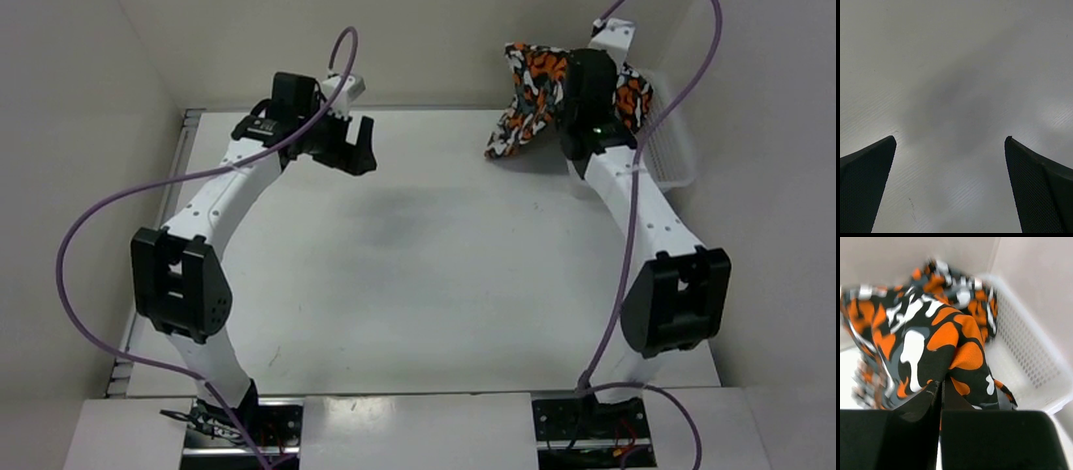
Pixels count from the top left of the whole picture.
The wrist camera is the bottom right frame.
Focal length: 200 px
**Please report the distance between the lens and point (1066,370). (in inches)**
about 15.3in

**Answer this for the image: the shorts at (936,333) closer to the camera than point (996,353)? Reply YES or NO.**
YES

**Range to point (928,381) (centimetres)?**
about 13.2cm

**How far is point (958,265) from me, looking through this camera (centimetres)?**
about 44.6cm

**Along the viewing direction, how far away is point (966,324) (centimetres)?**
about 14.5cm

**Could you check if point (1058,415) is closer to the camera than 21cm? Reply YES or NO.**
NO

